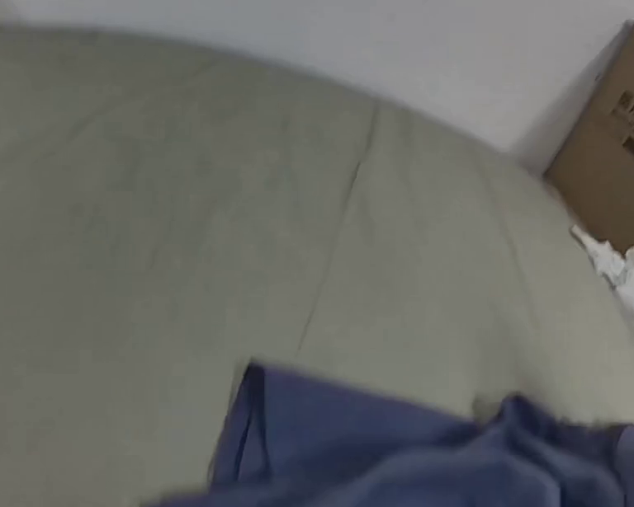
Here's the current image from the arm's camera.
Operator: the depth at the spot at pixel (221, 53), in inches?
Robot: 36
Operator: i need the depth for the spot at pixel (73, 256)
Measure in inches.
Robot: 11
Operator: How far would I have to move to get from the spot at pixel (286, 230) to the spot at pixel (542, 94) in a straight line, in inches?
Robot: 38
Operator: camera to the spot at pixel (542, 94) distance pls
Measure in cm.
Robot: 107
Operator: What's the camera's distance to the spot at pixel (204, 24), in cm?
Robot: 94
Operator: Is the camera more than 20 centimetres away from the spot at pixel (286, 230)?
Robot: Yes
